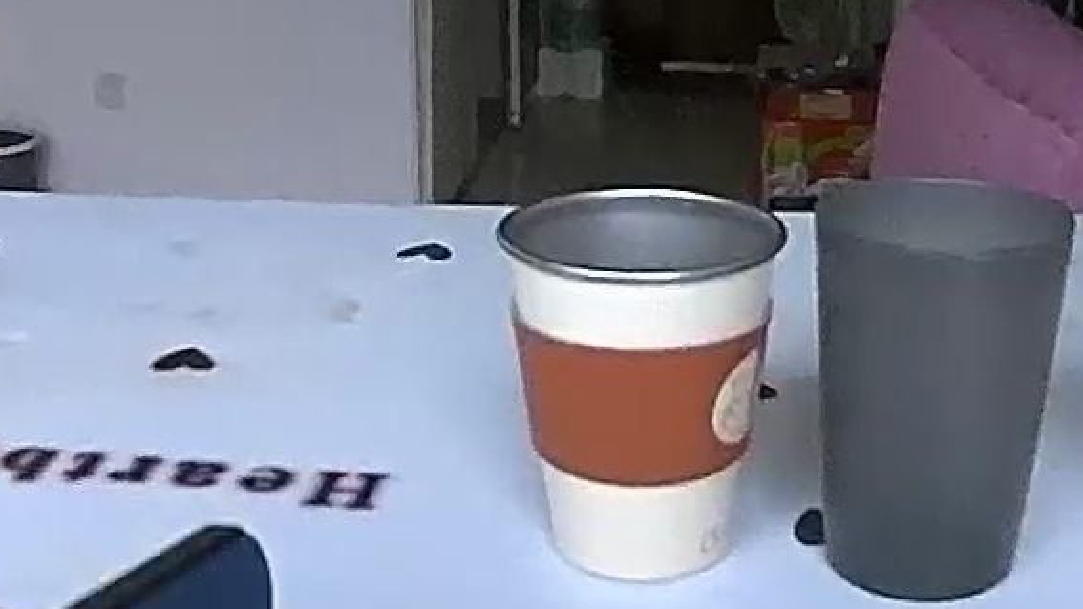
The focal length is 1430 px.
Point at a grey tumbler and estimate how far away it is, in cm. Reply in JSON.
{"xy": [938, 277], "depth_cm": 37.9}
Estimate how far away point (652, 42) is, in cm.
492.2
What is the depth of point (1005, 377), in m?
0.390
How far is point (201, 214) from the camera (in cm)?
76.5
